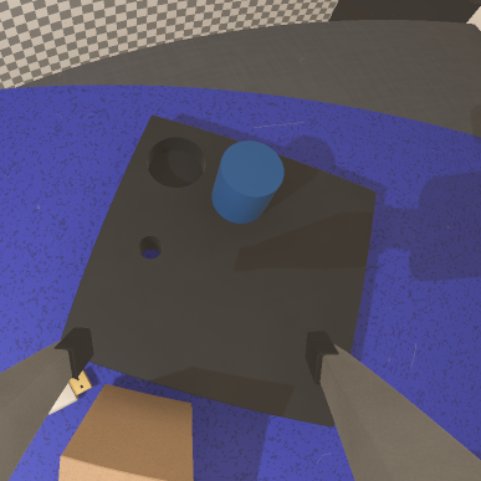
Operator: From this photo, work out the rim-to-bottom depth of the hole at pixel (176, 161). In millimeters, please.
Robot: 17
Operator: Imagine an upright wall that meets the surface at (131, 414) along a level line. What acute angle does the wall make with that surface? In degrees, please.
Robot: 18
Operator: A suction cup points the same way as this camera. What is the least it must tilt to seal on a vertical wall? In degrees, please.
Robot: 68
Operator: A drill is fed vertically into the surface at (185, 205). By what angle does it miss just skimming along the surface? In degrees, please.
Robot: 90
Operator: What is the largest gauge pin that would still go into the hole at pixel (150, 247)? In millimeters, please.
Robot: 14
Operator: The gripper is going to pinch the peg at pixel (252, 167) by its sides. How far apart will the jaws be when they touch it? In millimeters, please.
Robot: 36
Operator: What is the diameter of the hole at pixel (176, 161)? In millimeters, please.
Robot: 39
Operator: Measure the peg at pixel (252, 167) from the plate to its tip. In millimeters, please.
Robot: 40
